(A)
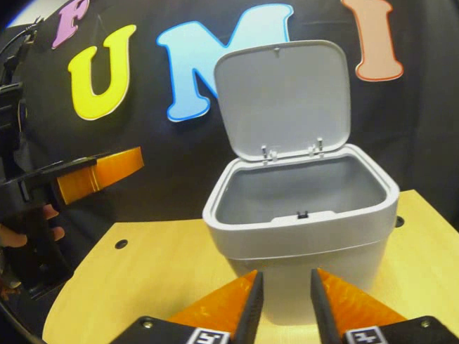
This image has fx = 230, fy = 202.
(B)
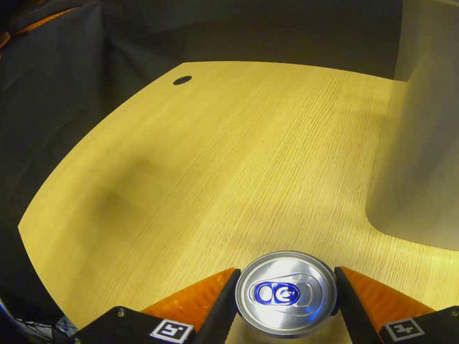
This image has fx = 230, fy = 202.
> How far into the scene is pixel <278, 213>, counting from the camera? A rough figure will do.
0.25m
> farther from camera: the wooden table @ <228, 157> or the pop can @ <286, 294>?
the wooden table
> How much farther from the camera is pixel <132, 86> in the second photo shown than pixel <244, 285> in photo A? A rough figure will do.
0.60m
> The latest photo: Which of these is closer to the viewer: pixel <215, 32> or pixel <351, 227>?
pixel <351, 227>
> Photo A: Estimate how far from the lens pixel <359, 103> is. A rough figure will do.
0.47m
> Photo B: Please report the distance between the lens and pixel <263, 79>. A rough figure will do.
0.46m
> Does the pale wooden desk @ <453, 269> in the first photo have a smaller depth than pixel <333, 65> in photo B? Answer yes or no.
yes
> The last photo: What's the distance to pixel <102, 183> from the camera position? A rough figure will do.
0.38m
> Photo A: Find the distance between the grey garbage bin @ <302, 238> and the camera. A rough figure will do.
0.18m
